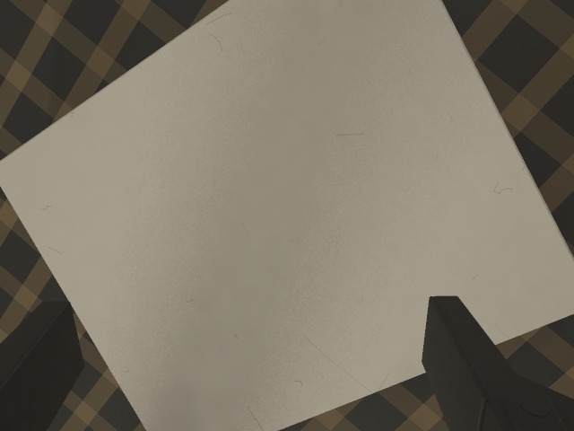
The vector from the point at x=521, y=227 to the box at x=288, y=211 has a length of 8.3 centimetres.
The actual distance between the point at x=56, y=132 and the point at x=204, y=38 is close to 7.4 centimetres.
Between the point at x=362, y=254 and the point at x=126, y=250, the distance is 9.7 centimetres.
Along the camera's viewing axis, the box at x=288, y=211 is 17.7 centimetres out.
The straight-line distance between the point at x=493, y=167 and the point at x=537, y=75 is 5.3 centimetres.
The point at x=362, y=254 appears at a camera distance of 17.4 centimetres.
